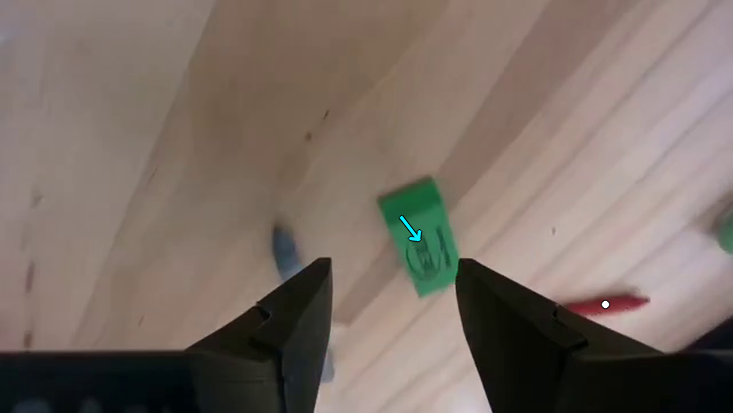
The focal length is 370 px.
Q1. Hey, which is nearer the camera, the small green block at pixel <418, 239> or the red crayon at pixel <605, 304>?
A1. the small green block

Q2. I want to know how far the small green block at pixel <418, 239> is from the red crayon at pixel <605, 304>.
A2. 0.130 metres

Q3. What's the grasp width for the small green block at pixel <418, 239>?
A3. 0.021 metres

